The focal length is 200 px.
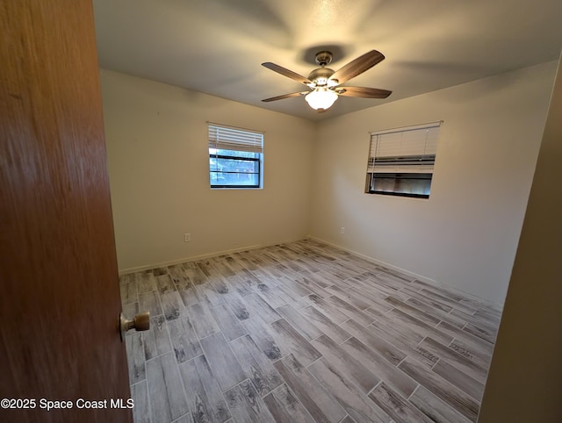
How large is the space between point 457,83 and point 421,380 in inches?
115

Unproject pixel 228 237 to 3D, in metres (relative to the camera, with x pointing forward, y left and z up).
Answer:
(3.40, 0.88, -0.43)

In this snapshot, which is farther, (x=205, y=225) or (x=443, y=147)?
(x=205, y=225)

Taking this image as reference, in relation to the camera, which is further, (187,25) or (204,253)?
(204,253)

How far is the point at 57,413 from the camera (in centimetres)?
29

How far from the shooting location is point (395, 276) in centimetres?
280

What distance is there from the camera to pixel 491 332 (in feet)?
6.01

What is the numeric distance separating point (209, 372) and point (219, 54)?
8.58 feet

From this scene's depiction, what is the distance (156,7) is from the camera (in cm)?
140

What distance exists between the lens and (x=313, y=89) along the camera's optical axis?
193 cm

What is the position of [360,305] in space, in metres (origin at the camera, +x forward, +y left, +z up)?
(2.12, -0.83, -0.99)

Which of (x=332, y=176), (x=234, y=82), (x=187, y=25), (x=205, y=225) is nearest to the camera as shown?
(x=187, y=25)

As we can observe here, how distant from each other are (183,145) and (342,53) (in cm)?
217

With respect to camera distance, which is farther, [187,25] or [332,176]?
[332,176]

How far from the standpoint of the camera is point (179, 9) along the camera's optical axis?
1402 millimetres

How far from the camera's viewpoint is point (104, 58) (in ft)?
6.63

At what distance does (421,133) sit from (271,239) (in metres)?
2.84

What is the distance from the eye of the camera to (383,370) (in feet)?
4.66

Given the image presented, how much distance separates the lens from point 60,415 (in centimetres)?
30

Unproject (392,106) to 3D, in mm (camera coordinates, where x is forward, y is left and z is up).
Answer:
(2863, -1578, 1479)

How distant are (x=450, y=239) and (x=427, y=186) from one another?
71 centimetres

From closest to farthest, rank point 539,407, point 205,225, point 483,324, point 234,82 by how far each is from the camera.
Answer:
1. point 539,407
2. point 483,324
3. point 234,82
4. point 205,225

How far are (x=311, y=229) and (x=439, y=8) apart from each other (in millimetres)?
3555
